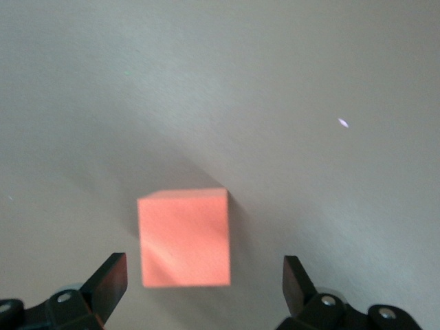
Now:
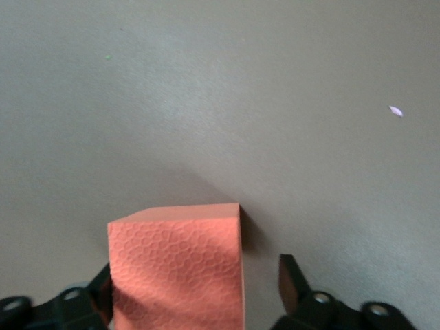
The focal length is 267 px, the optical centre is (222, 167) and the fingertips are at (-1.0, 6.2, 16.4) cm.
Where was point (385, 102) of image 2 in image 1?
[335, 115]
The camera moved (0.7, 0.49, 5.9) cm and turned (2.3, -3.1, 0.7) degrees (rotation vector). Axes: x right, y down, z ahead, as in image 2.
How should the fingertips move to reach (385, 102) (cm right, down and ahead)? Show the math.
In image 1: (335, 115)
Lens distortion: small
Corrected for the turn = (335, 115) rotated by (-2.3, 3.1, -0.7) degrees = (351, 123)
Parallax in x = 351 - 385 = -34 px
Pixels from centre = 351 - 222 = 129 px
Depth = (focal length · move right - pixels from centre · move ahead) / parallax = (267 · 0.7 - 129 · 5.9) / (-34) = (186.9 - 761.1) / (-34) = -574.2 / (-34) = 16.9 cm
Right of the camera = (x - centre x) · depth / focal length = (385 - 222) · 16.9 / 267 = 10.3 cm
Down from the camera = (y - centre y) · depth / focal length = (102 - 167) · 16.9 / 267 = -4.1 cm
Offset = (right, down, depth) - fingertips = (10.3, -4.1, 16.9) - (-1.0, 6.2, 16.4) = (11.3, -10.3, 0.5) cm
Would the fingertips close on that exact spot? no
